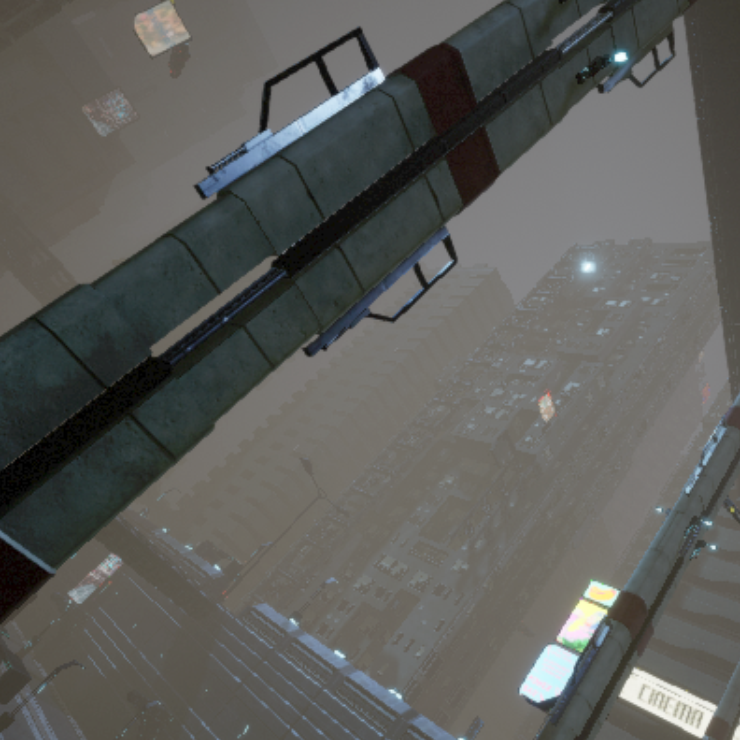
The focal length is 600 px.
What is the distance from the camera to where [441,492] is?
66.0 metres

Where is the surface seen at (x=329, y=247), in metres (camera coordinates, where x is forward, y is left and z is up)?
(8.80, 0.47, 1.62)

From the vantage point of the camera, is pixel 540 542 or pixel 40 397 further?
pixel 540 542

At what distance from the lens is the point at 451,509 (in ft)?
214

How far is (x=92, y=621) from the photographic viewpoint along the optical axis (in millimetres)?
52703

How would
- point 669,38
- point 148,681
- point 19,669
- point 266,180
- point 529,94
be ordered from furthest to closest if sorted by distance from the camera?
1. point 148,681
2. point 19,669
3. point 669,38
4. point 529,94
5. point 266,180

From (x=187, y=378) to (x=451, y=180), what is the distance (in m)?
5.31

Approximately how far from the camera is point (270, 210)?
8282 mm

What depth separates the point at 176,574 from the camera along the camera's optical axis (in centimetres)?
4391

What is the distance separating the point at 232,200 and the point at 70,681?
5269cm

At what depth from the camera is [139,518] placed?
6515 centimetres

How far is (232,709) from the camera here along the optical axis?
3771cm

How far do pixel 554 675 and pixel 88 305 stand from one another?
652 inches

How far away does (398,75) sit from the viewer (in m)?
9.61

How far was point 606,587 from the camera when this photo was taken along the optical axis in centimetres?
1843

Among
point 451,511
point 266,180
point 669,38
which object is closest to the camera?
point 266,180

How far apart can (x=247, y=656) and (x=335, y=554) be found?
2397cm

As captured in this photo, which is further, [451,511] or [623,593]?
[451,511]

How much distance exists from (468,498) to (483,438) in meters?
6.98

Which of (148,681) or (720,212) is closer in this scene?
(720,212)

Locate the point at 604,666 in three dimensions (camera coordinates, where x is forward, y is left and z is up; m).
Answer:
(15.76, -6.90, -8.72)

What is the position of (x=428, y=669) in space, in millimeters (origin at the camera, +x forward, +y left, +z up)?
(50374, -5322, -27063)

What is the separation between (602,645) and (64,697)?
46232 millimetres
